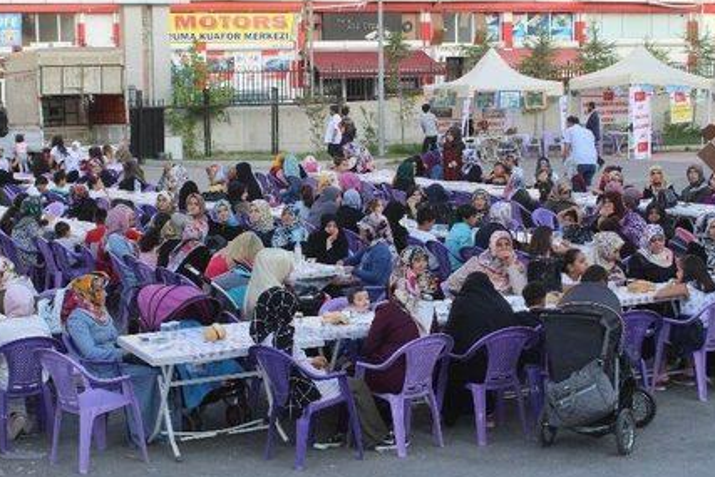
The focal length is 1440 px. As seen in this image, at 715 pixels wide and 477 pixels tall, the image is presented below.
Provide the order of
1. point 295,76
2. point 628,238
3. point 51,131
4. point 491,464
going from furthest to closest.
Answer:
point 295,76
point 51,131
point 628,238
point 491,464

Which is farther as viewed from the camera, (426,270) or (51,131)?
(51,131)

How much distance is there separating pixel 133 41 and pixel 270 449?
31.9 meters

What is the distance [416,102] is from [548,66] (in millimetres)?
10852

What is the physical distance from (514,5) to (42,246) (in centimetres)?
4696

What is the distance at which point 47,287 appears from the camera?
15083 millimetres

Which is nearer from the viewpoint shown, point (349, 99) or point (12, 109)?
point (12, 109)

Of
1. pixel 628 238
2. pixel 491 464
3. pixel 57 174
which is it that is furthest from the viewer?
pixel 57 174

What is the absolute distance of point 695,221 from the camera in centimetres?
1670

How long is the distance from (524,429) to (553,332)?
930 millimetres

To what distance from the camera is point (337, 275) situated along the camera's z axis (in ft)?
41.4

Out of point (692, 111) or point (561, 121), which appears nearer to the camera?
point (561, 121)

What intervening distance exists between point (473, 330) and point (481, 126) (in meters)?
24.6

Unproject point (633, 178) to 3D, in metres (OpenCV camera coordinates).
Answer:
(5.73, -1.25, 29.93)

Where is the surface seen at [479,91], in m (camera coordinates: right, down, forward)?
(2.69, -3.25, 31.70)

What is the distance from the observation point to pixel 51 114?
34.1 metres

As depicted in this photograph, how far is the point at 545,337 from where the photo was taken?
944 centimetres

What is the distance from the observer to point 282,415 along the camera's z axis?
30.9ft

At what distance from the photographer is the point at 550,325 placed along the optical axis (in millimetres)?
9327

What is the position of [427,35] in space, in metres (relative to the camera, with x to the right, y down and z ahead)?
(2.85, -8.20, 58.19)

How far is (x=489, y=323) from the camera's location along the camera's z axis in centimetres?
972

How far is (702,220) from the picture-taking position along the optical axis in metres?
16.4

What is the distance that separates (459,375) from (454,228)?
4.16m
